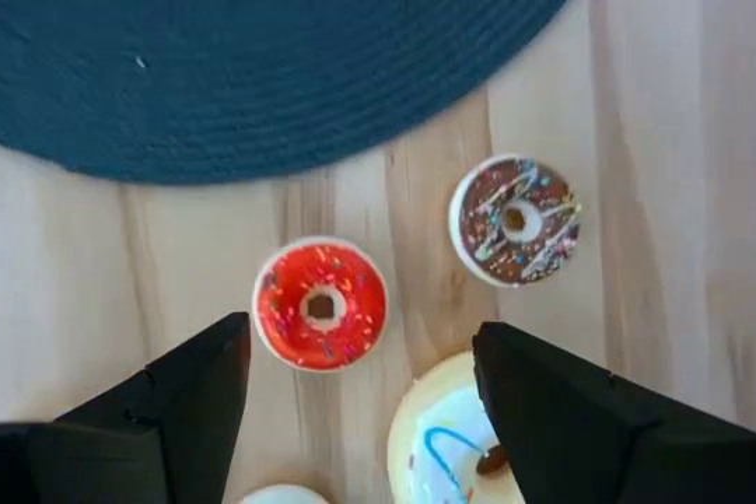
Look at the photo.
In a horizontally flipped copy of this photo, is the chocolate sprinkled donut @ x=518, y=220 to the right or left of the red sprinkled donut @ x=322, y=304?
left
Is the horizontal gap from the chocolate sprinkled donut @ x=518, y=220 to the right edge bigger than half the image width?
no
